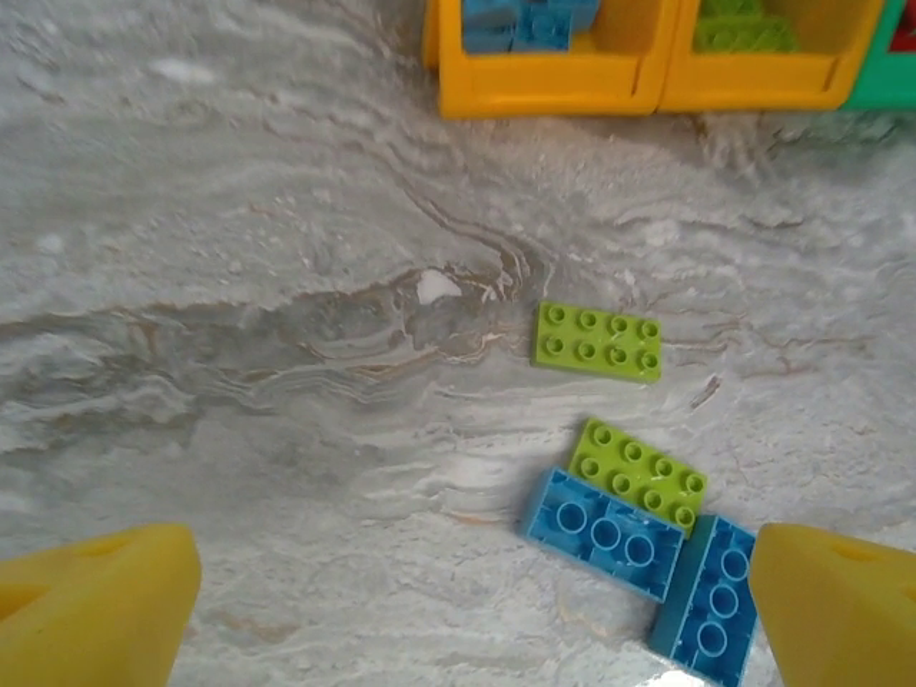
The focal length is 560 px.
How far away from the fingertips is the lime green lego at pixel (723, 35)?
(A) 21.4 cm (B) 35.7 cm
B

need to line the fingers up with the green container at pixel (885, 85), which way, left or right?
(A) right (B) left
A

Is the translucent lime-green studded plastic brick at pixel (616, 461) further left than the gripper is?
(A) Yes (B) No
B

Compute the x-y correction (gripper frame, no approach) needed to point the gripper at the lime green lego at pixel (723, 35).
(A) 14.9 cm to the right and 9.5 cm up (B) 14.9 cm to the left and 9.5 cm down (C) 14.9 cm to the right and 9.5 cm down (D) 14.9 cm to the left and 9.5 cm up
A

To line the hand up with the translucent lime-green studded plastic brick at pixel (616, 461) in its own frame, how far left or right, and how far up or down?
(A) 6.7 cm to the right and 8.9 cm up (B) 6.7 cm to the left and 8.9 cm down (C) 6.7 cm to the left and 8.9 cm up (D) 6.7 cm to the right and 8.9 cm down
D

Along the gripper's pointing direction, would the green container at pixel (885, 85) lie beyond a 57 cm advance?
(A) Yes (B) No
B

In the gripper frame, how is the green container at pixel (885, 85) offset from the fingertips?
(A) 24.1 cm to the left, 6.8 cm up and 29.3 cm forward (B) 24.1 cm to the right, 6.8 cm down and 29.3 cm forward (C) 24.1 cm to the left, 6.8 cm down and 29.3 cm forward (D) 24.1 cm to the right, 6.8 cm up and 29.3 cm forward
D

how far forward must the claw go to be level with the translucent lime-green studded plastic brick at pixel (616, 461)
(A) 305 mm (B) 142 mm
B

